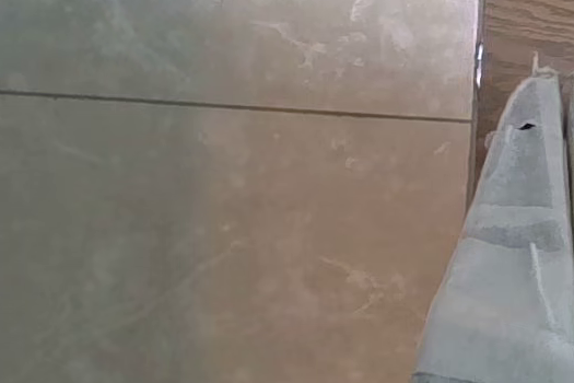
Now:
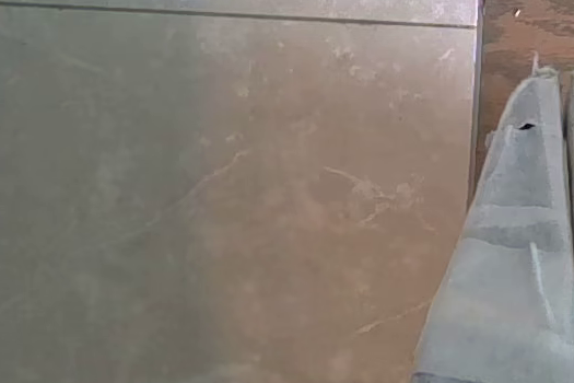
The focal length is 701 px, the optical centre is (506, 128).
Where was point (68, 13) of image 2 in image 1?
[64, 103]
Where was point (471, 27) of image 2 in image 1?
[466, 122]
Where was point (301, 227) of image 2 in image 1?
[296, 316]
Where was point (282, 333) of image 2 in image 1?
out of view
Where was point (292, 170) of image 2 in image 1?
[287, 260]
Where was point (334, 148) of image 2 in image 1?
[329, 238]
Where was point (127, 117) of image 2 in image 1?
[122, 206]
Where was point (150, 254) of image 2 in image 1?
[144, 341]
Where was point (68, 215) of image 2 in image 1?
[62, 301]
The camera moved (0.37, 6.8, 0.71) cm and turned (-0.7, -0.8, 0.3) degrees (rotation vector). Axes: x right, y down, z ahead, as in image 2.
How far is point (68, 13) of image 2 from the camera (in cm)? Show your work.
In image 1: (64, 103)
Lens distortion: too large to triangulate
Depth by eye ≈ 55.8 cm
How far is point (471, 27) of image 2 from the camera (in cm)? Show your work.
In image 1: (466, 122)
Lens distortion: small
Without the rotation = (466, 122) rotated by (0.7, 0.8, -0.3) degrees = (476, 114)
Disparity in y = 114 - 27 = 87 px
Pixels from centre = 114 - 128 = -14 px
Depth = (focal length · move down - pixels from centre · move ahead) / disparity = (701 · 6.8 - (-14) · 0.71) / 87 = (4766.8 - (-9.94)) / 87 = 4776.74 / 87 = 54.9 cm
